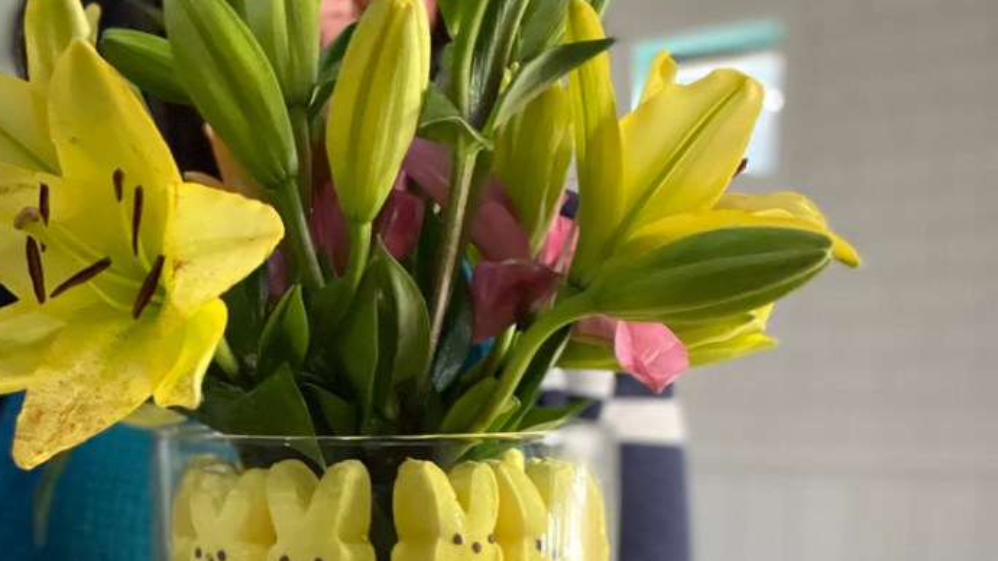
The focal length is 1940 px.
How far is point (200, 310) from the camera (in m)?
0.54
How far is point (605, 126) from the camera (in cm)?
60.4
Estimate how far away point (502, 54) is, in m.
0.61
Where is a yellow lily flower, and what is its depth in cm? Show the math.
Pixel: (88, 268)
Endpoints: (25, 467), (141, 100)
Apparent span = √((141 - 25)² + (467 - 100)²) = 385 px
Actual span ≈ 11.0 cm
Depth = focal length × actual span / apparent span = 1940 × 11.0 / 385 = 55.4 cm
